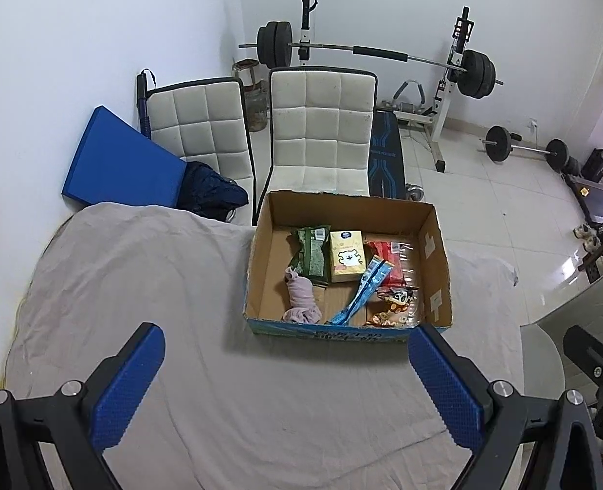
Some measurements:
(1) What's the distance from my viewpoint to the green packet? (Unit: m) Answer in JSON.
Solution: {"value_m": 0.567}
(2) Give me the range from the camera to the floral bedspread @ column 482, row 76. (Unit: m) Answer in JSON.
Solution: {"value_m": null}
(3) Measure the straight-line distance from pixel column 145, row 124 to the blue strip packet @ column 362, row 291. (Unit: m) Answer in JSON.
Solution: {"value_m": 1.135}
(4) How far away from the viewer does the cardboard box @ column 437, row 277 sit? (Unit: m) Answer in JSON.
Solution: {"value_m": 0.499}
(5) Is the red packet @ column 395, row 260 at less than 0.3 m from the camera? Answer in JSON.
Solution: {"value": false}
